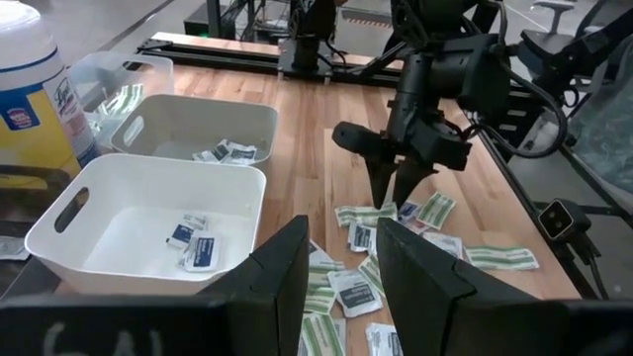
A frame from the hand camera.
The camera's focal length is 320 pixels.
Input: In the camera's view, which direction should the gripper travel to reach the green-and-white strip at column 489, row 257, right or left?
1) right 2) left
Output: 1
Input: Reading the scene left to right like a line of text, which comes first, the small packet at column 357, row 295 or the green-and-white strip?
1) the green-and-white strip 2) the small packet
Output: 2
